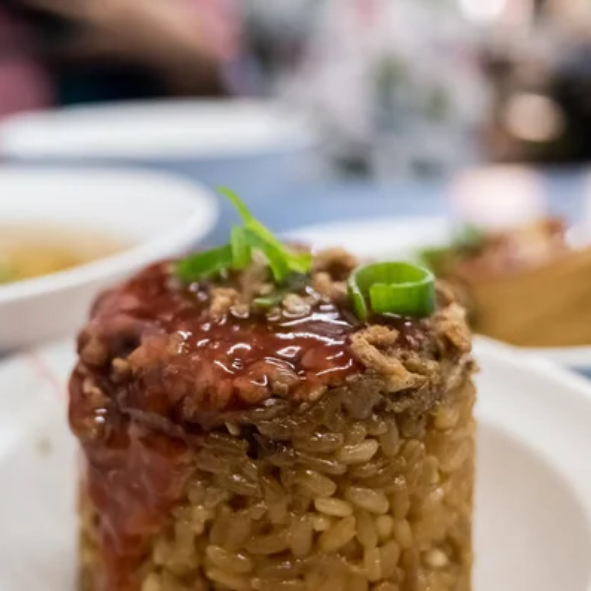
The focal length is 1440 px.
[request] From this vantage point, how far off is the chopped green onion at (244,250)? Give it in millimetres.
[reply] 268
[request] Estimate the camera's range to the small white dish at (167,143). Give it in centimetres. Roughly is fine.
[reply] 57
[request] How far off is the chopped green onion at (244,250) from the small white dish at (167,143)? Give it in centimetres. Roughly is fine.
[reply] 30
